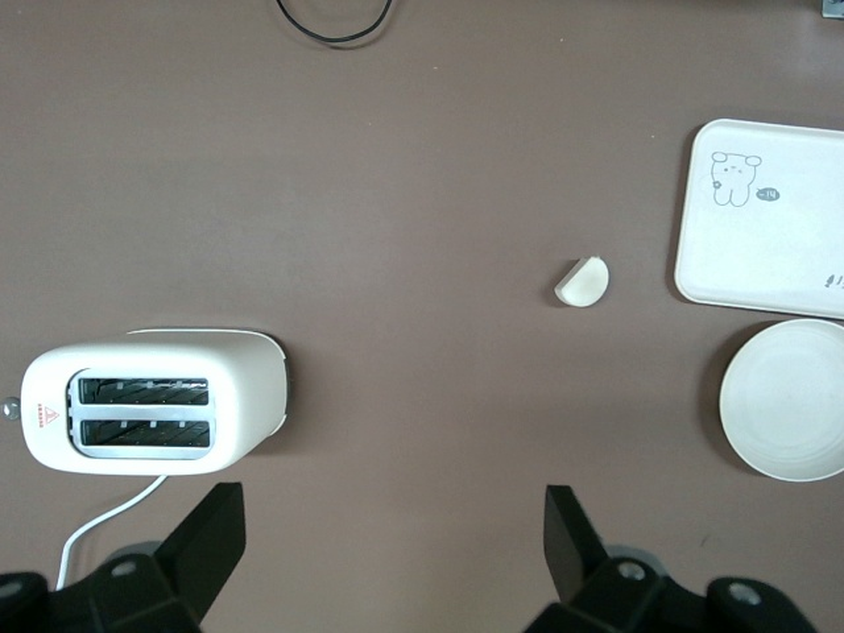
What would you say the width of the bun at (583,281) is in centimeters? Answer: 6.4 centimeters
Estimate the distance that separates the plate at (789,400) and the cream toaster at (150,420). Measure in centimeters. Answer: 74.7 centimeters
